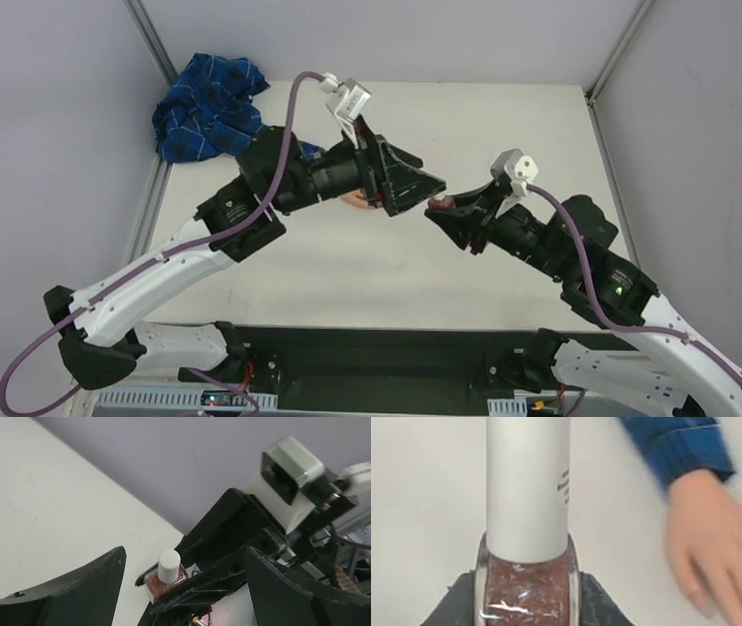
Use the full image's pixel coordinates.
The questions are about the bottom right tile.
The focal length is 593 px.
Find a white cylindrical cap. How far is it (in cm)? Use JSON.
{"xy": [527, 473], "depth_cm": 11.1}
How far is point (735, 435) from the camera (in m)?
0.66
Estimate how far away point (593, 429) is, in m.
0.69
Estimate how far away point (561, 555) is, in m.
0.12
